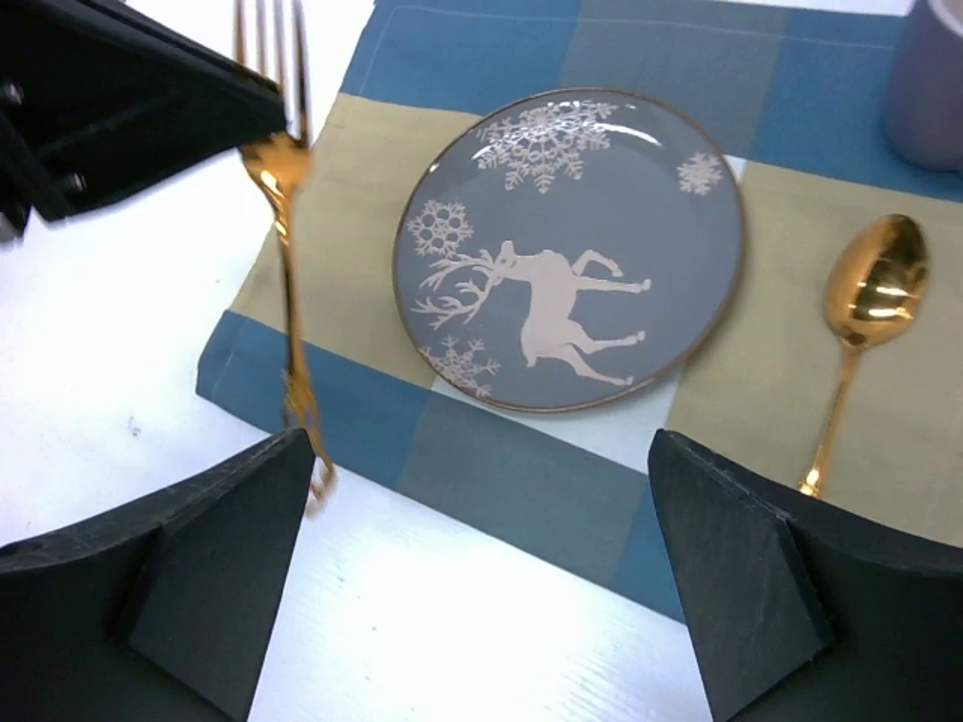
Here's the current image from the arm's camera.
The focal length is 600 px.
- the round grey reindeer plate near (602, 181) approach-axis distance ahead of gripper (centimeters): 24.5
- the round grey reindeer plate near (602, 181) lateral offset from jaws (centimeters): right 7.7
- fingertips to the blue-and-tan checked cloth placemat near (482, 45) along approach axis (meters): 0.380
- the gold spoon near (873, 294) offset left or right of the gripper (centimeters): right 19.7
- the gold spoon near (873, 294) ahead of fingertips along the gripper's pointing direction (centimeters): 13.5
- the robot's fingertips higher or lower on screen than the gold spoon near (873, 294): lower
